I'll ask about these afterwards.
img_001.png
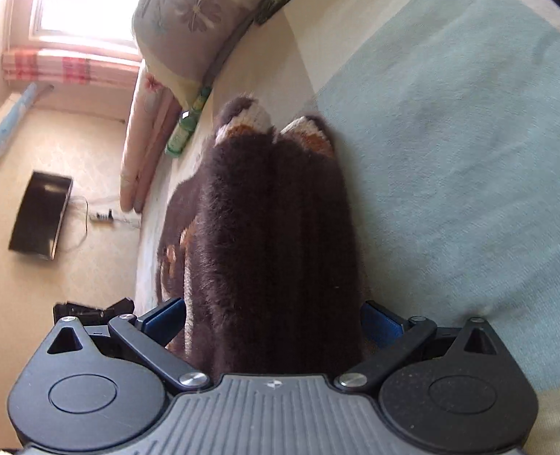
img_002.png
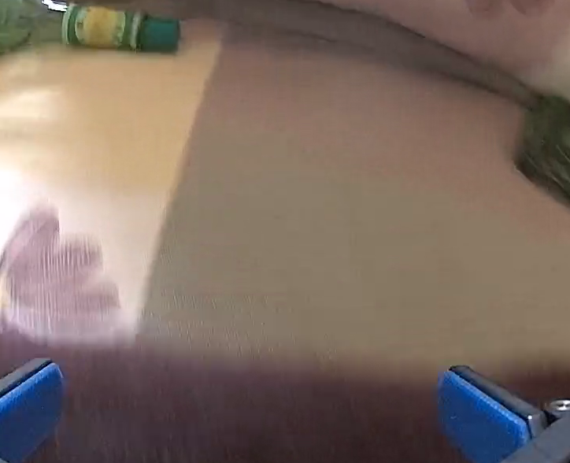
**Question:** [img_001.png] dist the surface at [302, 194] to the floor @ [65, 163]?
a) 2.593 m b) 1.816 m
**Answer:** a

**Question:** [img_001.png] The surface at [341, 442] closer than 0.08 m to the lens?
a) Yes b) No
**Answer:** a

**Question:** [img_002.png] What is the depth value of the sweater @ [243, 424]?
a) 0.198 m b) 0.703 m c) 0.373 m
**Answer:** a

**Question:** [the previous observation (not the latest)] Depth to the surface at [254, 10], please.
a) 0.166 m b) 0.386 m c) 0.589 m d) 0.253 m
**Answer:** b

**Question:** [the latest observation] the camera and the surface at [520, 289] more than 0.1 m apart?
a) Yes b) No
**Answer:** a

